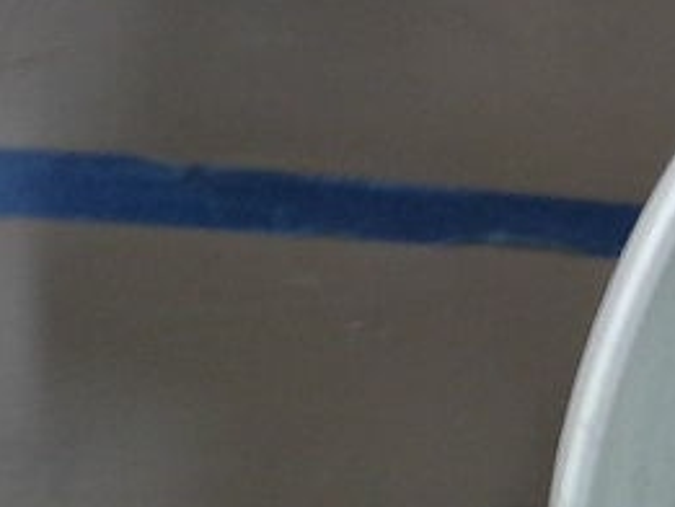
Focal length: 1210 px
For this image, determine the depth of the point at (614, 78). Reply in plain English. Somewhere near 21 centimetres.
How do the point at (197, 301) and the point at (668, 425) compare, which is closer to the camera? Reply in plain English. That would be the point at (668, 425).
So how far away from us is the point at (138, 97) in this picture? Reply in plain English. It's 19 centimetres away.
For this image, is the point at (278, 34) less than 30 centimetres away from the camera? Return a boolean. true
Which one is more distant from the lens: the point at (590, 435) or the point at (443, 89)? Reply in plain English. The point at (443, 89), it's more distant.
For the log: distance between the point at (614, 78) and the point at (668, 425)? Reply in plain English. Roughly 7 centimetres in a straight line.
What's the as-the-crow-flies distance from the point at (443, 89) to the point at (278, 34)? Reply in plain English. My estimate is 3 centimetres.
